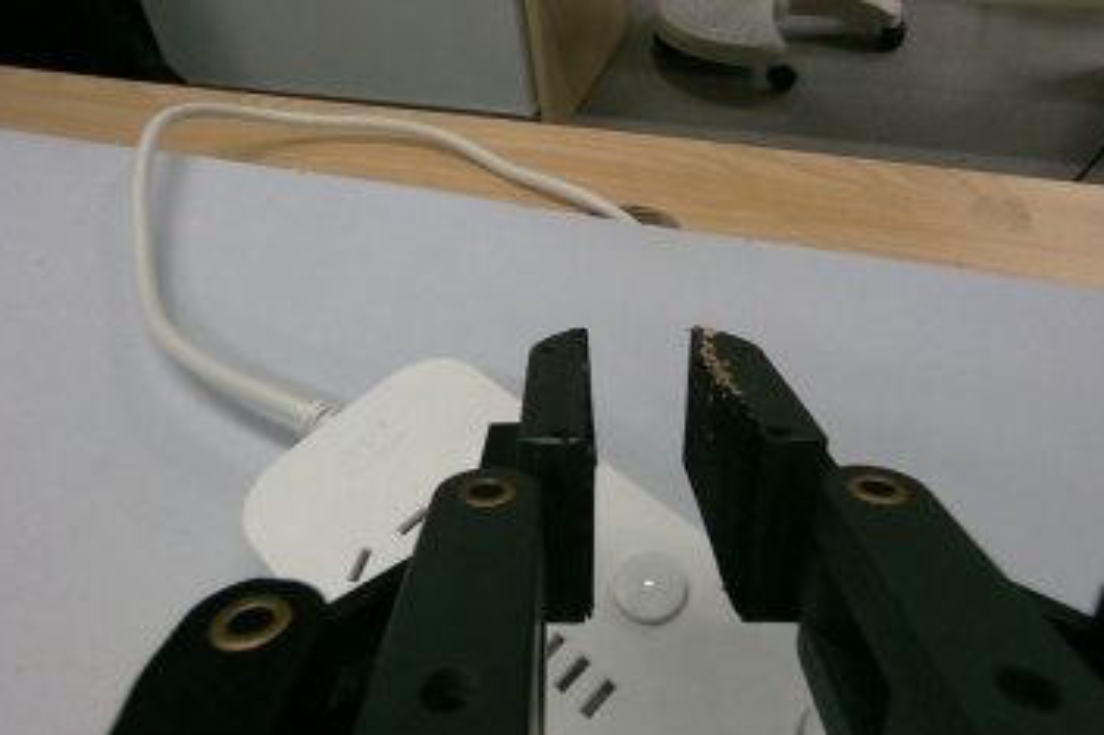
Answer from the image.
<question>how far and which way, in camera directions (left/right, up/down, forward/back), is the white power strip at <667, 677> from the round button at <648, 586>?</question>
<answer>right 0.2 centimeters / down 1.3 centimeters / back 1.0 centimeters</answer>
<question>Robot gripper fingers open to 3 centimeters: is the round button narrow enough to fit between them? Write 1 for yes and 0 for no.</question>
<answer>1</answer>
